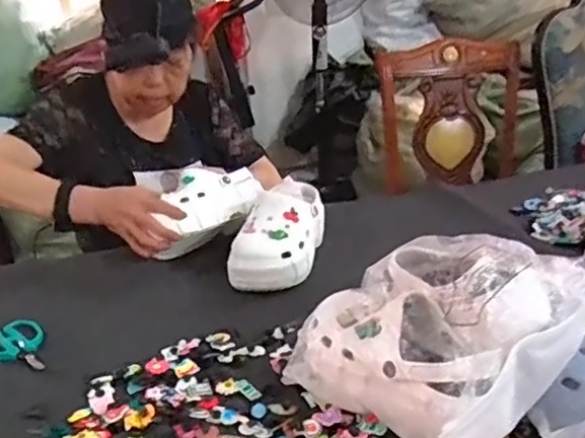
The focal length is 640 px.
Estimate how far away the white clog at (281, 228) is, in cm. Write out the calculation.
Edge pixels: (285, 178), (284, 289)
Real span ≈ 17.0 cm
Span in pixels = sqrt((285 - 284)^2 + (289 - 178)^2) = 111 px
Distance from the camera = focal length * real span / span in pixels = 640 * 17.0 / 111 = 98.0 cm
